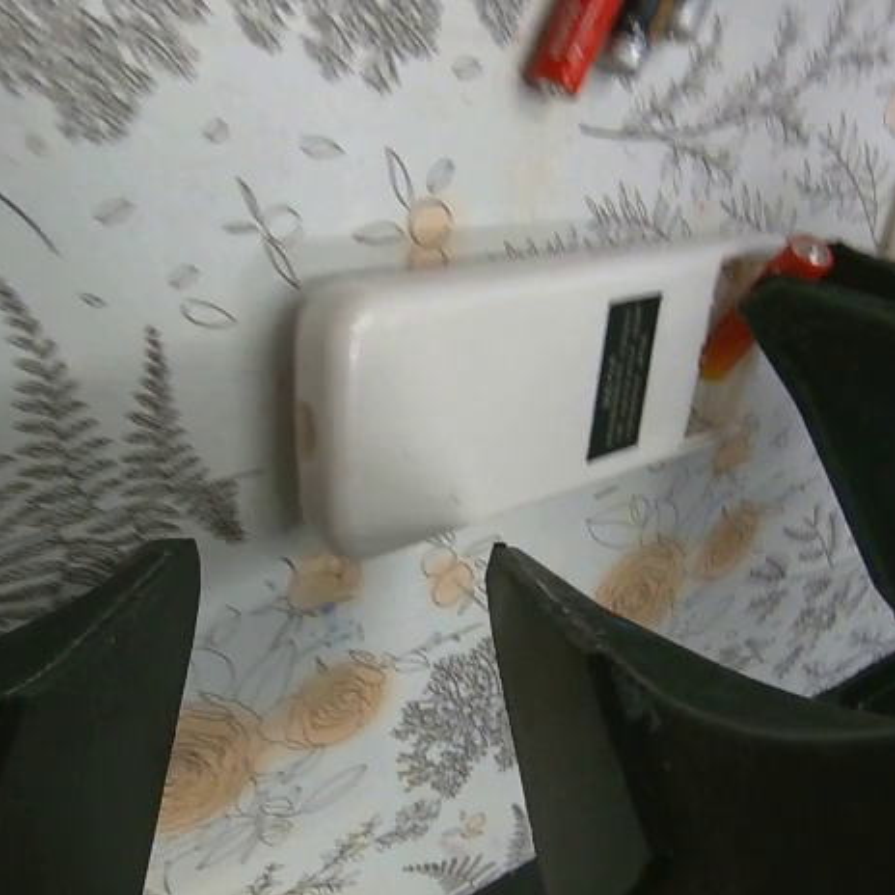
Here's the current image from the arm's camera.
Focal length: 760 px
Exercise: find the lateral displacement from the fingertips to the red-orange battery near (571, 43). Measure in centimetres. right: 4.2 cm
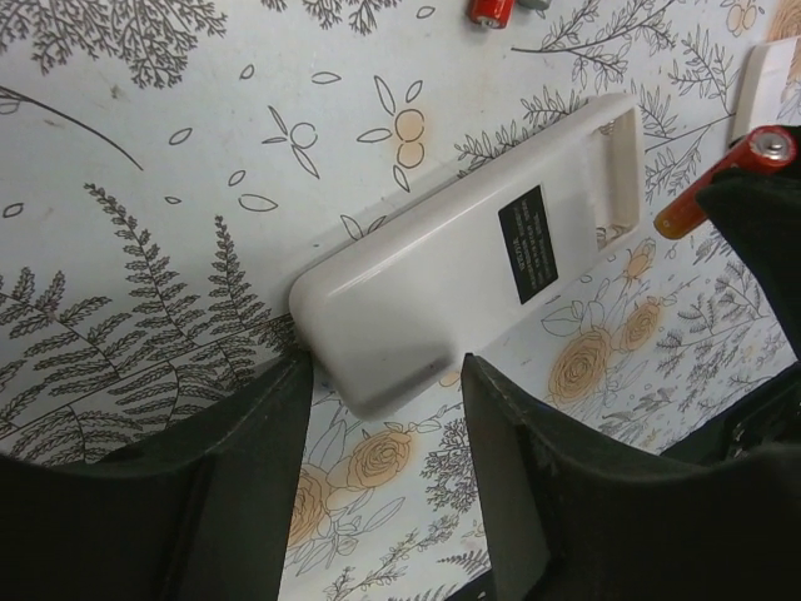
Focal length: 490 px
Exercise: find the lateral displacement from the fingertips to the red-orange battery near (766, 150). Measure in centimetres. right: 8.3 cm
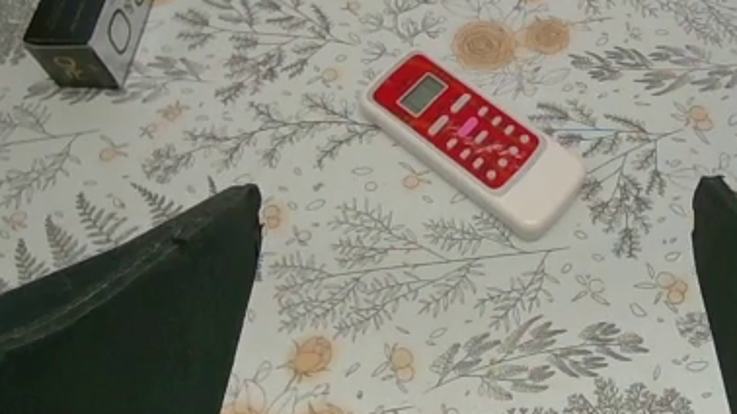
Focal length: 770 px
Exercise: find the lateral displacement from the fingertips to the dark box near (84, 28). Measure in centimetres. left: 22.3 cm
